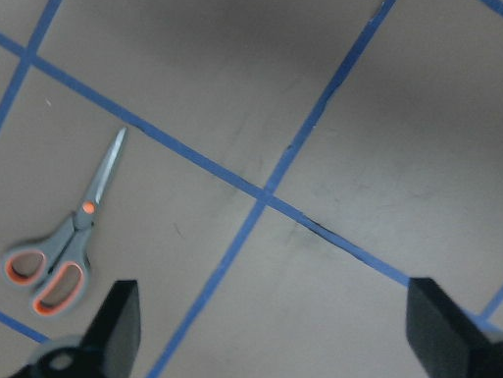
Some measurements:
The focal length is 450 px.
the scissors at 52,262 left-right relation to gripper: left
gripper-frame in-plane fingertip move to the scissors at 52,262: left 18.4 cm / down 6.7 cm
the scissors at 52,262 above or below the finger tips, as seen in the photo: above
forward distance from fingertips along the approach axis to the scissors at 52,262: 26.1 cm
